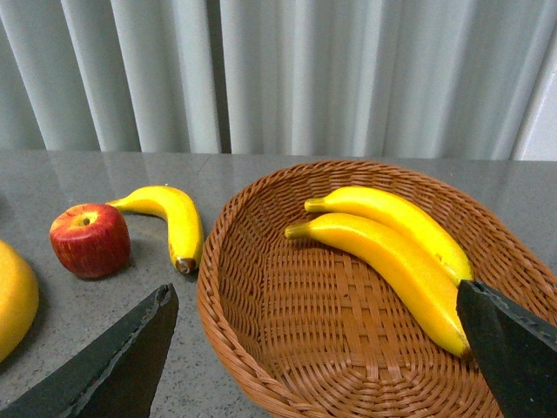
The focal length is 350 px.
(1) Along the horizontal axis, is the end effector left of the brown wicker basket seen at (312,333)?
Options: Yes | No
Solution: Yes
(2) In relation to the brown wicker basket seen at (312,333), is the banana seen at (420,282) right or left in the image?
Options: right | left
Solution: right
